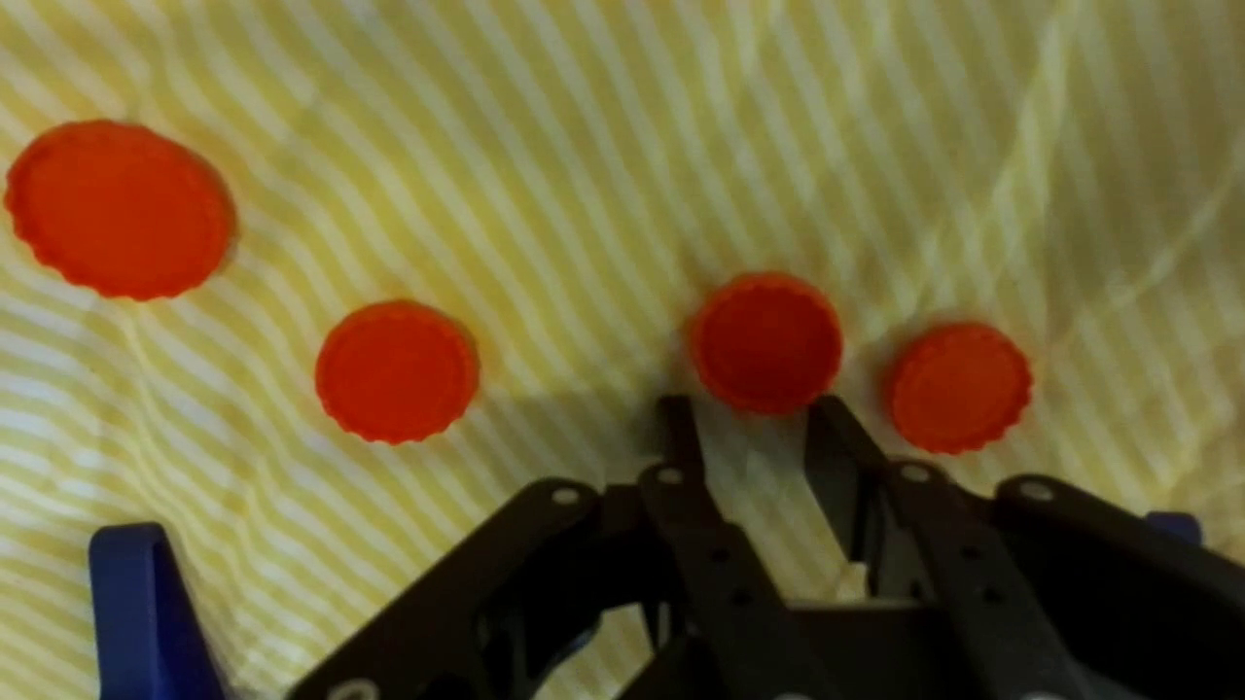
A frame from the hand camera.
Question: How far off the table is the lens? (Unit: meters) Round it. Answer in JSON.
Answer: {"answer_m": 0.14}

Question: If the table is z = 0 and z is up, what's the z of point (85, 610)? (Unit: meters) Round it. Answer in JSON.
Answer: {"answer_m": 0.00}

